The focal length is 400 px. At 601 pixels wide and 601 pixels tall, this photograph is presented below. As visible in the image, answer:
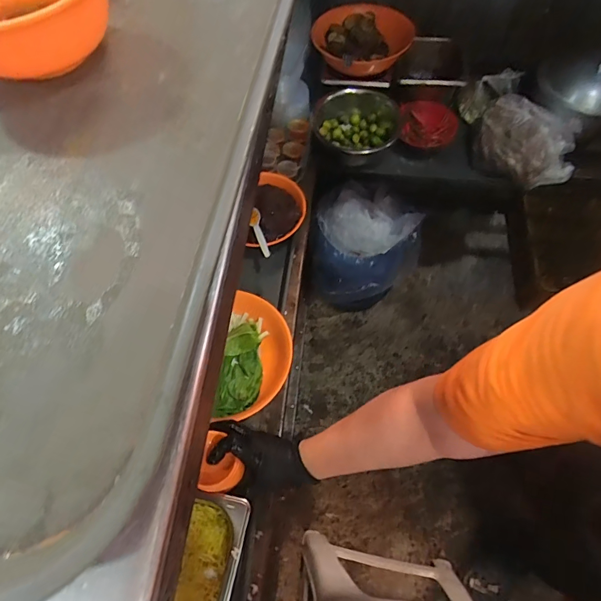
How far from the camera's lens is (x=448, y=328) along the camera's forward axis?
124.3 cm

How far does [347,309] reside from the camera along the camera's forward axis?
128.4cm

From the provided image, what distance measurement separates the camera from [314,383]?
1177 mm

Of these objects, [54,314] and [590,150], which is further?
[590,150]

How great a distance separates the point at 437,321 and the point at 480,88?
643 millimetres

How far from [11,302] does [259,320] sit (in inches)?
19.94

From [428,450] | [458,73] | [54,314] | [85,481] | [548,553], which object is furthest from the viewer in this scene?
[458,73]

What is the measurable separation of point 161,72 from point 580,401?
33.2 centimetres

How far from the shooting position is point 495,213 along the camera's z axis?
1407mm

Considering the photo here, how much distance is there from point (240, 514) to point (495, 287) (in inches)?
41.11

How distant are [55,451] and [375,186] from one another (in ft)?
3.385

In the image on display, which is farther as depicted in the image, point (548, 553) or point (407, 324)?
point (407, 324)

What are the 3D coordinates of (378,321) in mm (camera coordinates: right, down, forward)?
(244, 67, 1251)

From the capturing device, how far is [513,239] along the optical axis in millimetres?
1342

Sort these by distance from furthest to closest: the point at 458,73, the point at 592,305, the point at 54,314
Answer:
1. the point at 458,73
2. the point at 592,305
3. the point at 54,314

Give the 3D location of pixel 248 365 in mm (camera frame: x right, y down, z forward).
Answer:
(-83, 104, 641)

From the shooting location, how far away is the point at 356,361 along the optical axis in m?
1.210

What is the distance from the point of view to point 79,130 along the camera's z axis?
0.722 ft

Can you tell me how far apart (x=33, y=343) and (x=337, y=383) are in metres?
1.057

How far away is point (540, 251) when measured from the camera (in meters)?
1.301

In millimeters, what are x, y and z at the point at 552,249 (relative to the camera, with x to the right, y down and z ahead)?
(806, -164, 1276)

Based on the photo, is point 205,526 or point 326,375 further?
point 326,375

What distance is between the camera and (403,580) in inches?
37.95
